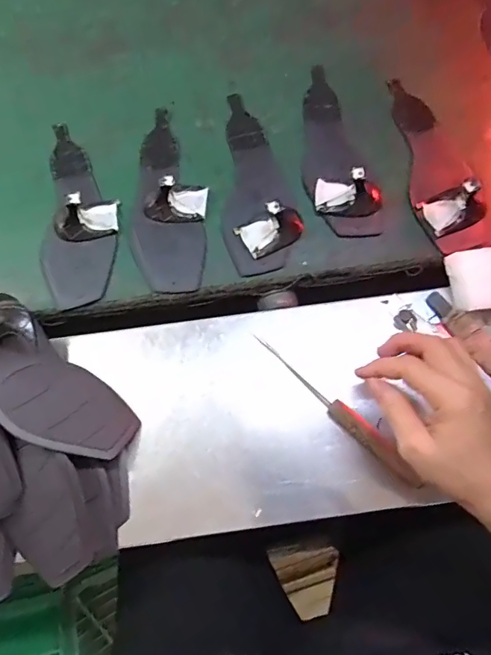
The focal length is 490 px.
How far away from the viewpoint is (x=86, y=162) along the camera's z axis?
0.569m

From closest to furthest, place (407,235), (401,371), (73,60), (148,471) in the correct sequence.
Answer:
1. (401,371)
2. (407,235)
3. (73,60)
4. (148,471)

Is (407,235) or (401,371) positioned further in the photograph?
(407,235)

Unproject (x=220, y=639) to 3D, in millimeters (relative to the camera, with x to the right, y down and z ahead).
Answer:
(-23, 283, 440)

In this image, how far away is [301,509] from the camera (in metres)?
0.810

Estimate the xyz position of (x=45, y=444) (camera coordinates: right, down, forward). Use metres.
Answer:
(-0.165, 0.097, 0.398)

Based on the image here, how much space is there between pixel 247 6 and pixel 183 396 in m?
0.605

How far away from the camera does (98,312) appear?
1.661 ft

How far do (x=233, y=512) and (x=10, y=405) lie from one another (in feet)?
1.773

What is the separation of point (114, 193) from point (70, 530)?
1.167 ft

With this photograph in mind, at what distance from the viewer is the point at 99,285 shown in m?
0.515

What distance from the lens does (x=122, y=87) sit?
2.049ft

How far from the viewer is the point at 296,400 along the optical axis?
797mm

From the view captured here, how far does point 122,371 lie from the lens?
2.815 ft

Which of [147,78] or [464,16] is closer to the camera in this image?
[464,16]

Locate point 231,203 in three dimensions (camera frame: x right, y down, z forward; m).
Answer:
(-0.016, -0.140, 0.545)

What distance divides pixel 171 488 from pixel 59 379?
485 millimetres

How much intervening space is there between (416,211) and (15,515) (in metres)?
0.491

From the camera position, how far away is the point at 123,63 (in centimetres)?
63.7

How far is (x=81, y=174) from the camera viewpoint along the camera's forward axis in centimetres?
56.4

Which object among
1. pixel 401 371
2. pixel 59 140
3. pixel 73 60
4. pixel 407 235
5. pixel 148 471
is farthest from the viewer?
pixel 148 471

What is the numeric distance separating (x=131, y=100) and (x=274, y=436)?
552 millimetres
